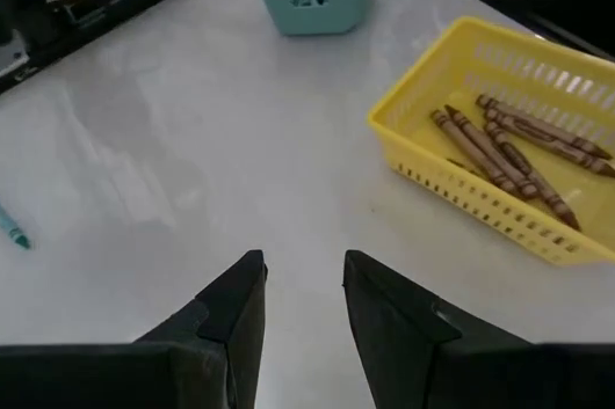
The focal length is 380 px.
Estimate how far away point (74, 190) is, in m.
0.341
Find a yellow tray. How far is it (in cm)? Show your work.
Pixel: (571, 88)
Endpoints: (490, 225), (551, 43)
Size in the image = √((551 - 490)² + (225 - 43)²) = 192 px
Physical size ≈ 11.9 cm
Distance = focal length · physical size / size in the image = 380 · 11.9 / 192 = 23.6 cm
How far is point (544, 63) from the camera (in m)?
0.238
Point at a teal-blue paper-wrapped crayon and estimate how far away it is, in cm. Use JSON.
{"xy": [6, 224], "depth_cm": 33.3}
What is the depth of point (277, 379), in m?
0.229
